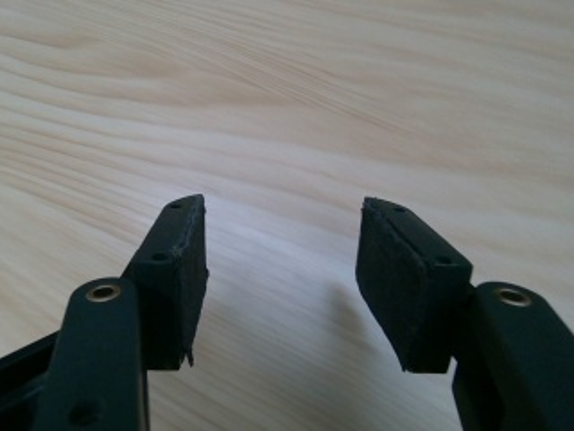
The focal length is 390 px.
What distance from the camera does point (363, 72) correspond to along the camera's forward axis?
17.5 centimetres

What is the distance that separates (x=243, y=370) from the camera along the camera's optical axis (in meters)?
0.11

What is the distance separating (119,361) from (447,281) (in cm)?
5.5

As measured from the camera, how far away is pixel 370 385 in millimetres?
108

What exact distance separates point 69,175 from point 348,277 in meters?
0.11

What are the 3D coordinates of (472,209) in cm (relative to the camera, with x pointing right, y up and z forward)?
(6.3, 0.2, 14.0)

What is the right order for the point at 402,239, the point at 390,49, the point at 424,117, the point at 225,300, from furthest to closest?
the point at 390,49 → the point at 424,117 → the point at 225,300 → the point at 402,239

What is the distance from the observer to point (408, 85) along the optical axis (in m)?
0.17

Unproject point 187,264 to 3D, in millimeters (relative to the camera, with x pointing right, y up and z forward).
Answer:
(-20, -10, 75)

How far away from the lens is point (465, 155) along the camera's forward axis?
153mm

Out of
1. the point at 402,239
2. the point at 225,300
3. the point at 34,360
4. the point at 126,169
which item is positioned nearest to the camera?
the point at 34,360

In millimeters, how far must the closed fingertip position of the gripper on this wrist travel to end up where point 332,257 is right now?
23

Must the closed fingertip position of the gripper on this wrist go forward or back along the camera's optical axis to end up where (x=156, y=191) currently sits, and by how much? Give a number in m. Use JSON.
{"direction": "forward", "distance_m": 0.024}

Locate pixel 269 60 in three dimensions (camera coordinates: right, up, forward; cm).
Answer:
(-0.8, 7.0, 17.7)

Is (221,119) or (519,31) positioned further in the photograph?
(519,31)

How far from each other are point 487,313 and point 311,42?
156mm

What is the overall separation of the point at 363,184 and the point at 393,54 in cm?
7.6

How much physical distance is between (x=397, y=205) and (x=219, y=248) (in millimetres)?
59

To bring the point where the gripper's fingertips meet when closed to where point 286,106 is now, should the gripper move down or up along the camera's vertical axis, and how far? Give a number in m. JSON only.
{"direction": "up", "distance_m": 0.051}

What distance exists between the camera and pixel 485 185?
145 millimetres

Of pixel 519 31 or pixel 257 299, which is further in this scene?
pixel 519 31

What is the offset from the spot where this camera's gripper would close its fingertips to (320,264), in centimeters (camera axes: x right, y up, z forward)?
(1.2, -0.9, 1.3)

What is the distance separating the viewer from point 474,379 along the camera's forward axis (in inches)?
2.65

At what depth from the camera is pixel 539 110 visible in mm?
167

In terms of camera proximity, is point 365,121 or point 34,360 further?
point 365,121

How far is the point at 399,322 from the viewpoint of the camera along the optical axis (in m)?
0.08
